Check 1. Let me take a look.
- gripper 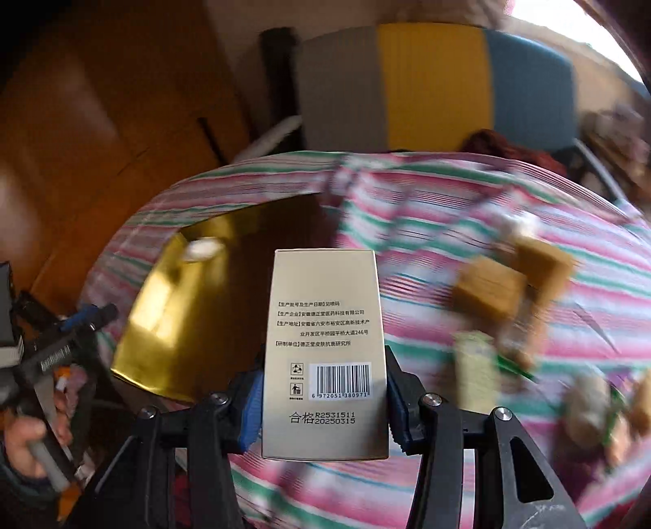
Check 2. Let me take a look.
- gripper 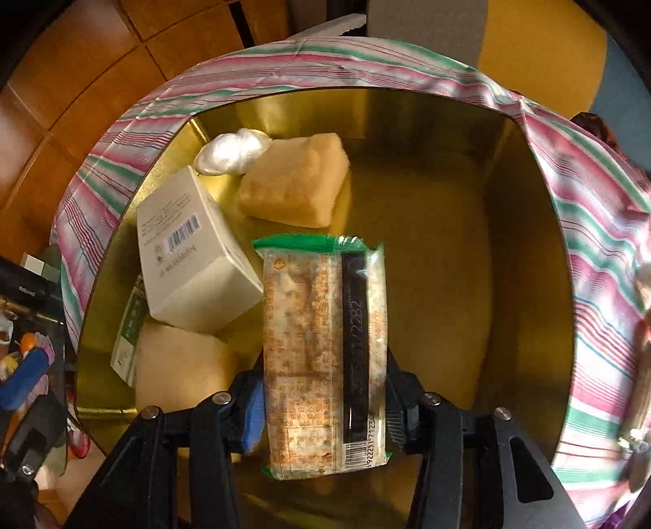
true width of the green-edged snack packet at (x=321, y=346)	47 millimetres
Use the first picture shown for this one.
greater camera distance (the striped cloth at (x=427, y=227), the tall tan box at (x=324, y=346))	the striped cloth
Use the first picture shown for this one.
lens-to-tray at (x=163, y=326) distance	327 millimetres
